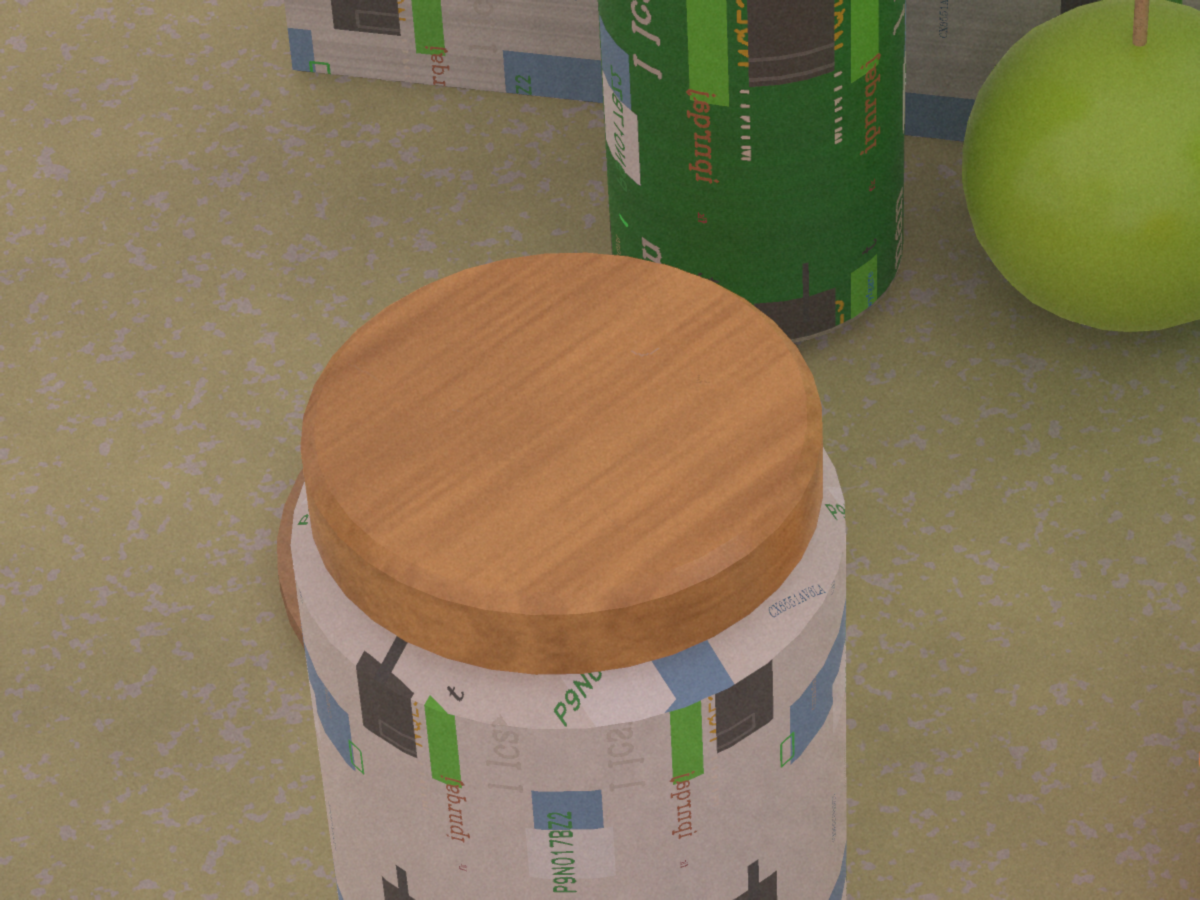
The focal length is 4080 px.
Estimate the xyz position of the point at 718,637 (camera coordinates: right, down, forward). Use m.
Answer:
(0.015, 0.024, 0.525)

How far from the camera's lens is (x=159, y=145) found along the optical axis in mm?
778

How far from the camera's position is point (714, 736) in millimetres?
530

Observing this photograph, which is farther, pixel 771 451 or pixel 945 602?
pixel 945 602

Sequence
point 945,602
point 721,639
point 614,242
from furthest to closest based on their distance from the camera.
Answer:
point 614,242 → point 945,602 → point 721,639

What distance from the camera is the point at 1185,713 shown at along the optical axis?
26.05 inches

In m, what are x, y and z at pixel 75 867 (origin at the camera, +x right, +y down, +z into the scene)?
(-0.083, 0.066, 0.648)

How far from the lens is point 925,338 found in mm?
729

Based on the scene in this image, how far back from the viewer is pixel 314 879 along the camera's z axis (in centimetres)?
64.4

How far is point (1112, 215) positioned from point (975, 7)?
70 millimetres

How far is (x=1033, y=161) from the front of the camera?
69.6 cm

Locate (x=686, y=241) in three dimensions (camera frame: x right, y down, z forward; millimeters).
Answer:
(15, -36, 711)

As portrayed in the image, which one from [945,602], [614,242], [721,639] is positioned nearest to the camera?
[721,639]

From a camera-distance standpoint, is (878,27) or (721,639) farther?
(878,27)

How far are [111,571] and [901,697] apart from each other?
0.450ft

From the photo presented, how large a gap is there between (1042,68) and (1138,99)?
0.063 ft

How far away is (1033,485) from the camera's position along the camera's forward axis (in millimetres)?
701

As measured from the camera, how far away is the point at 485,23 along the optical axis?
0.773 m

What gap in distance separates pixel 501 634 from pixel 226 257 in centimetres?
25.3

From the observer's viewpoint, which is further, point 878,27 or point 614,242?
point 614,242

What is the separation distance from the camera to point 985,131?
0.707 meters

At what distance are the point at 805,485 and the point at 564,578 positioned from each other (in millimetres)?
35

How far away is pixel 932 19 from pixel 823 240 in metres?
0.062
